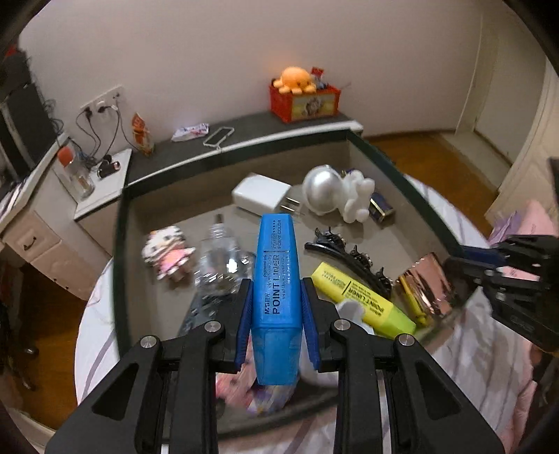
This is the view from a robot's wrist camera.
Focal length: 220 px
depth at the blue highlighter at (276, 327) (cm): 8.9
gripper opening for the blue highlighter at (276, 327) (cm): 2.3
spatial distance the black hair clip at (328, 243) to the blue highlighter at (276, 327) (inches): 4.6
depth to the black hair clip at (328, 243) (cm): 19.1
